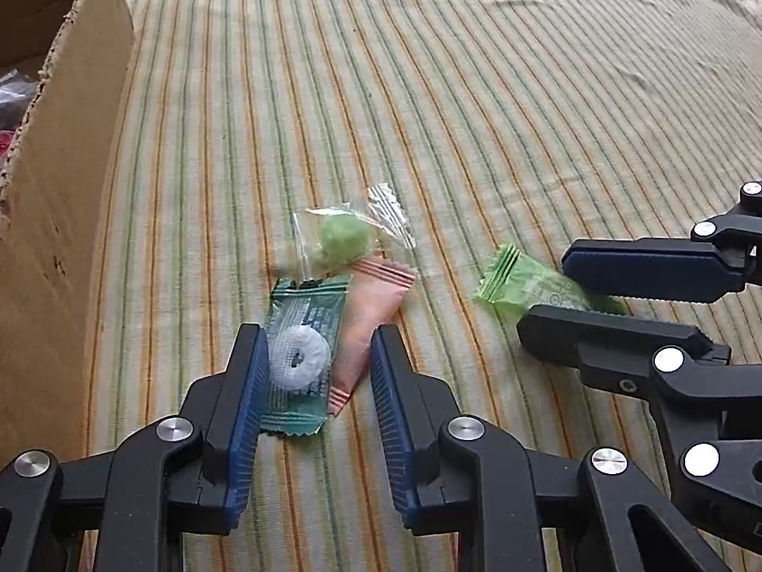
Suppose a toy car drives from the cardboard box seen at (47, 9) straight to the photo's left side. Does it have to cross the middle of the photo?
No

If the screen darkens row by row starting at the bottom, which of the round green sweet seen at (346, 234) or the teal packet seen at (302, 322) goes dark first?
The teal packet

